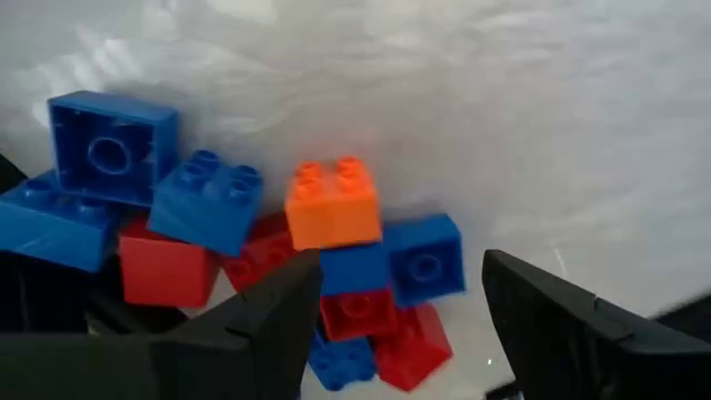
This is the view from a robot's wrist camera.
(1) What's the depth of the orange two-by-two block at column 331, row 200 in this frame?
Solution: 11.7cm
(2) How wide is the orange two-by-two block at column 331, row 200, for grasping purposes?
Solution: 3.0cm
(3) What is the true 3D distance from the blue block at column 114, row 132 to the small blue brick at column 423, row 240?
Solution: 12.0cm
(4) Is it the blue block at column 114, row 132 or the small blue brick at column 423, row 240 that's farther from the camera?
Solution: the small blue brick
